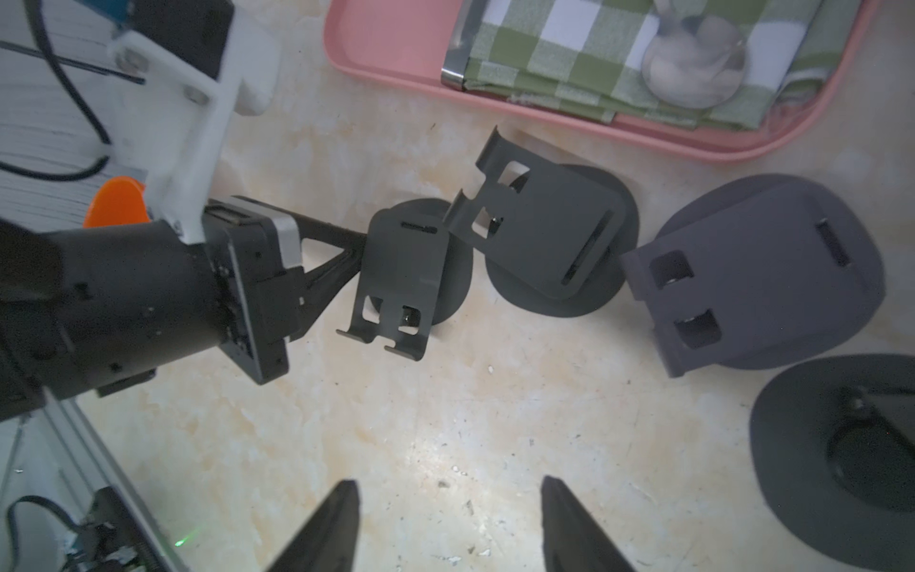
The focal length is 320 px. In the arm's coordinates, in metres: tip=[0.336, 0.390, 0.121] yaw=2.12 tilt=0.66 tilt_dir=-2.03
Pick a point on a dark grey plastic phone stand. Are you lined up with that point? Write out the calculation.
Dark grey plastic phone stand: pixel (401, 270)
Going straight down, the gripper lands at: (521, 410)
Offset right in the picture ≈ -0.070 m
Offset up in the picture ≈ 0.078 m
Picture right, in the arm's axes = (cos(yaw), sin(yaw)) = (cos(2.12), sin(2.12)) = (-0.522, 0.853)
Picture up, in the arm's axes = (-sin(yaw), cos(yaw)) = (-0.853, -0.522)
Move = offset right · picture right + offset up · picture up = -0.070 · (-0.522, 0.853) + 0.078 · (-0.853, -0.522) = (-0.030, -0.100) m
Target = tip + move = (0.336, 0.390) + (-0.030, -0.100) = (0.306, 0.290) m
Length of the move = √((-0.030)² + (-0.100)²) = 0.104 m
Lined up (within 0.02 m)? 0.104 ≥ 0.02, so no
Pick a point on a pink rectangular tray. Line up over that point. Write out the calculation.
Pink rectangular tray: pixel (391, 44)
Going straight down, the gripper lands at: (521, 410)
Offset right in the picture ≈ -0.092 m
Offset up in the picture ≈ 0.241 m
Picture right, in the arm's axes = (cos(yaw), sin(yaw)) = (cos(2.12), sin(2.12)) = (-0.522, 0.853)
Picture up, in the arm's axes = (-sin(yaw), cos(yaw)) = (-0.853, -0.522)
Move = offset right · picture right + offset up · picture up = -0.092 · (-0.522, 0.853) + 0.241 · (-0.853, -0.522) = (-0.158, -0.204) m
Target = tip + move = (0.336, 0.390) + (-0.158, -0.204) = (0.178, 0.186) m
Length of the move = √((-0.158)² + (-0.204)²) = 0.258 m
Lined up already (within 0.02 m)? 0.258 ≥ 0.02, so no
